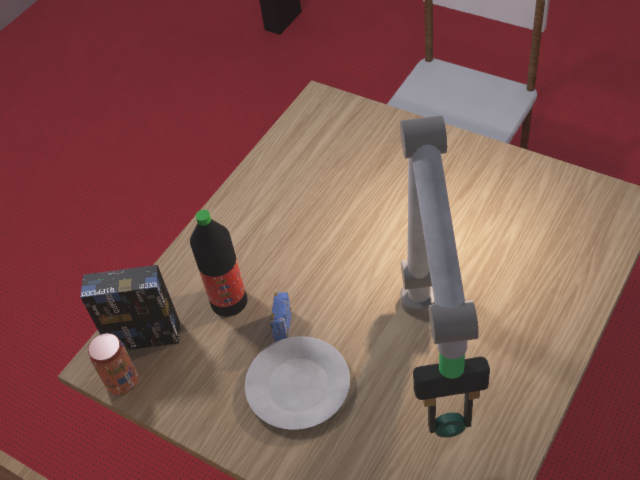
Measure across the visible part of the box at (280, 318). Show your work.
Physical size: about 10.8 cm
Edge pixels: (277, 340), (284, 293)
Size in pixels = sqrt((284 - 277)^2 + (340 - 293)^2) = 48 px
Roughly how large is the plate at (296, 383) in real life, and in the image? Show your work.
Physical size: about 22.6 cm
Edge pixels: (245, 383), (349, 383)
Size in pixels = 349 - 245 = 104 px
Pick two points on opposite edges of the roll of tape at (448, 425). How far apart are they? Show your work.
Physical size: about 5.6 cm
Edge pixels: (436, 425), (464, 425)
Size in pixels = 464 - 436 = 28 px
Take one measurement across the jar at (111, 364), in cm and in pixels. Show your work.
Physical size: about 7.1 cm
Edge pixels: (97, 372), (128, 356)
Size in pixels = sqrt((128 - 97)^2 + (372 - 356)^2) = 35 px
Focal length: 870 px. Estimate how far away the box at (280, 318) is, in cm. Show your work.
Depth = focal length * physical size / size in pixels = 870 * 10.8 / 48 = 195.8 cm
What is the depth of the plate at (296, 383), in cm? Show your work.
Depth = focal length * physical size / size in pixels = 870 * 22.6 / 104 = 189.1 cm
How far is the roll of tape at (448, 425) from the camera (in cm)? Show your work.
Depth = focal length * physical size / size in pixels = 870 * 5.6 / 28 = 174.0 cm
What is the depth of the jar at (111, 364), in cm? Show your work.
Depth = focal length * physical size / size in pixels = 870 * 7.1 / 35 = 176.5 cm
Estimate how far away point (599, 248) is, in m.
2.05
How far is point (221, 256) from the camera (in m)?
1.86
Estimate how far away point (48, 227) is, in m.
3.39
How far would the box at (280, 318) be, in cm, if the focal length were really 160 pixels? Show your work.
Depth = focal length * physical size / size in pixels = 160 * 10.8 / 48 = 36.0 cm
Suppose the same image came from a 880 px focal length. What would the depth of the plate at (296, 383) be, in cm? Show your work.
Depth = focal length * physical size / size in pixels = 880 * 22.6 / 104 = 191.2 cm
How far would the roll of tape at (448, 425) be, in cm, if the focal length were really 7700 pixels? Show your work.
Depth = focal length * physical size / size in pixels = 7700 * 5.6 / 28 = 1540.0 cm
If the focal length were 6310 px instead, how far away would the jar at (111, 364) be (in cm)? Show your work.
Depth = focal length * physical size / size in pixels = 6310 * 7.1 / 35 = 1280.0 cm
